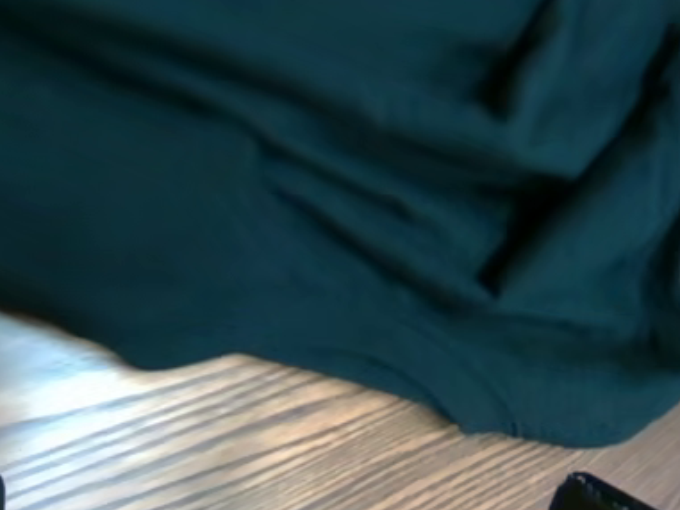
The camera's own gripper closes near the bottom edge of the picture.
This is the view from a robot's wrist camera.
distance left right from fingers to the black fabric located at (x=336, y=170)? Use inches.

right by 0.9 in

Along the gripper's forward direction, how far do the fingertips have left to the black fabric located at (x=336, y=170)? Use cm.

15.5 cm

